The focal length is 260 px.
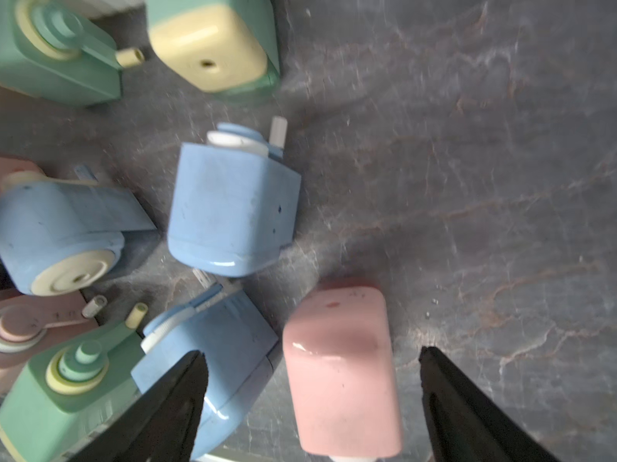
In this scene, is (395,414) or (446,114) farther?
(446,114)

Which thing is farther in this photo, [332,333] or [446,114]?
[446,114]

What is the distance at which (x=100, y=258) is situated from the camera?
190 mm

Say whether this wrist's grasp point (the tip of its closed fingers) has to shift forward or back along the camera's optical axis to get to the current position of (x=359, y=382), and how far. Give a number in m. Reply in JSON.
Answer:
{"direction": "forward", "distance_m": 0.026}

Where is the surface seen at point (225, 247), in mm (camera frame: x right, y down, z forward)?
(-44, 8, 138)

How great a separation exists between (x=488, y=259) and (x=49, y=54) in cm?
34.3

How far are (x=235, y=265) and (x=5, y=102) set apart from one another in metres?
0.365

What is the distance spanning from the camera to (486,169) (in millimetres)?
174

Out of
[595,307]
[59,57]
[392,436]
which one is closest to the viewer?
[392,436]

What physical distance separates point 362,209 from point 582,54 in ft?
0.529

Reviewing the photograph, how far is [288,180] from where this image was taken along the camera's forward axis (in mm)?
169

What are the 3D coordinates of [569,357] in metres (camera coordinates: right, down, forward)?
(0.171, 0.077, 0.170)

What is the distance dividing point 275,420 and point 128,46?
34.5 cm

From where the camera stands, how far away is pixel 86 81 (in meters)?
0.214

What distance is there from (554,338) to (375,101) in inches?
7.60

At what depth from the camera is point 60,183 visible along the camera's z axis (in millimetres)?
188

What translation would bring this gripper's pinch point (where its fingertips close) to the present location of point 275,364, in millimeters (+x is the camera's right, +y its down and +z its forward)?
(-25, 43, 96)

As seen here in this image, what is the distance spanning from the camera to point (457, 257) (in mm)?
182

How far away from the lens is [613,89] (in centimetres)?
15.4

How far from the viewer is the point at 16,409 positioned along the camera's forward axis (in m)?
0.185

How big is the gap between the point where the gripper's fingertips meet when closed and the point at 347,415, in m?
0.048

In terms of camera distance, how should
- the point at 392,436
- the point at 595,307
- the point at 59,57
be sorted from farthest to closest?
the point at 59,57 > the point at 595,307 > the point at 392,436

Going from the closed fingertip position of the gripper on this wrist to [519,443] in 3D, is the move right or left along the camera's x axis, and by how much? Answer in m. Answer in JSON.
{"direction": "right", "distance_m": 0.048}

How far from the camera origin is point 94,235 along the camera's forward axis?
0.602 ft

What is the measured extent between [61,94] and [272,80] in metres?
0.190

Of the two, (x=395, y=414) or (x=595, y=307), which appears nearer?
(x=395, y=414)

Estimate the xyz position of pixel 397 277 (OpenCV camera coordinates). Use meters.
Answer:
(0.066, 0.032, 0.193)
